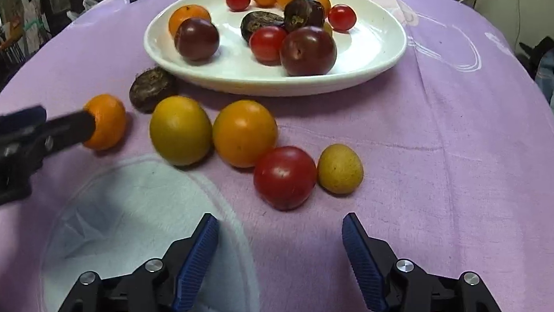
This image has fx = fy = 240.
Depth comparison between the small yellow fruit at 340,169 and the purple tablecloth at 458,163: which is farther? The purple tablecloth lies farther out.
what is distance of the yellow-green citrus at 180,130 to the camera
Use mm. Looks like 123 millimetres.
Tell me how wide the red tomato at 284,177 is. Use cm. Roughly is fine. Roughly 3 centimetres.
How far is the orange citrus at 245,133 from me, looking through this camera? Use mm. I'd estimate 123 millimetres.
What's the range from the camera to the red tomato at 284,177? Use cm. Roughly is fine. About 11 centimetres.
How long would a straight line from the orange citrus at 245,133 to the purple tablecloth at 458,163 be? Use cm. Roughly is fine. It comes to 15 centimetres.
